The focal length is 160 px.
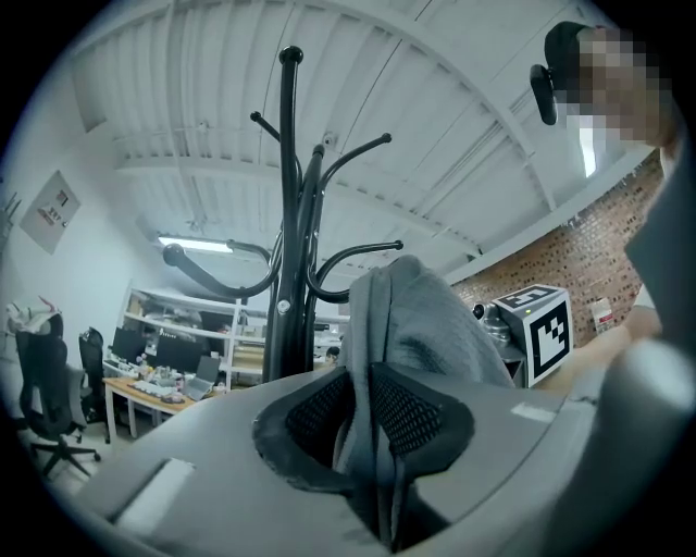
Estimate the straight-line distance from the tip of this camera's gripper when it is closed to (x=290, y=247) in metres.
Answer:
0.125

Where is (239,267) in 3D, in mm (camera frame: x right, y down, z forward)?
(-2095, -240, 2713)

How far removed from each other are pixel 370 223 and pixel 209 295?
13.137ft

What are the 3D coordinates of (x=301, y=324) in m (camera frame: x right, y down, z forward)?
(-0.050, 0.045, 0.156)

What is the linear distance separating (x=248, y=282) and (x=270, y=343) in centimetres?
327.8

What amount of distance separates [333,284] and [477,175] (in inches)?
117.81

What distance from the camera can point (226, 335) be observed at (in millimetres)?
1752

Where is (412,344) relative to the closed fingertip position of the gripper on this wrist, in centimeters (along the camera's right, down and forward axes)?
(3.5, -0.7, 0.0)

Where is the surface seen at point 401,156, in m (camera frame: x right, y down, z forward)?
(0.462, -1.160, 1.292)

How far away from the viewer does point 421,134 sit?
1.081 m

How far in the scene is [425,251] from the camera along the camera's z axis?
2733 mm

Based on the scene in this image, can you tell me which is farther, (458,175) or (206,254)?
(206,254)

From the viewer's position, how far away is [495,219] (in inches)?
75.49

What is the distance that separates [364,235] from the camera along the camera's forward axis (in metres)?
2.360

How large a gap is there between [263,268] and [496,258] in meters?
4.117

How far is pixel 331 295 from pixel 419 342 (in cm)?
9.0

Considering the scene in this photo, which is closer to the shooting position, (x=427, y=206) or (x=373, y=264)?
(x=427, y=206)

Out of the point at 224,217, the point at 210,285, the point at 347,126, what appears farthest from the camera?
the point at 224,217

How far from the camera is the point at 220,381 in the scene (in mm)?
1554

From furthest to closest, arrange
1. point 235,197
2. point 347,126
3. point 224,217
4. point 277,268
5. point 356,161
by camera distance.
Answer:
point 224,217
point 235,197
point 356,161
point 347,126
point 277,268

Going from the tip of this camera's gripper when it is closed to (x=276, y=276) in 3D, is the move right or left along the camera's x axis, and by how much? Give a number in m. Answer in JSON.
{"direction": "left", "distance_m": 0.090}

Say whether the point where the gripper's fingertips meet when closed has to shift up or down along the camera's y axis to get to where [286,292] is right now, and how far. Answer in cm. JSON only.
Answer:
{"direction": "up", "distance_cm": 4.1}

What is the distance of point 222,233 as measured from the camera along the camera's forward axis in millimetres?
2099

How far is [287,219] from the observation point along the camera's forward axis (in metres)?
0.157

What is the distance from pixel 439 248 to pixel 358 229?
150.2cm

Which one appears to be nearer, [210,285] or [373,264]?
[210,285]

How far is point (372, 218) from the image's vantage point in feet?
6.683
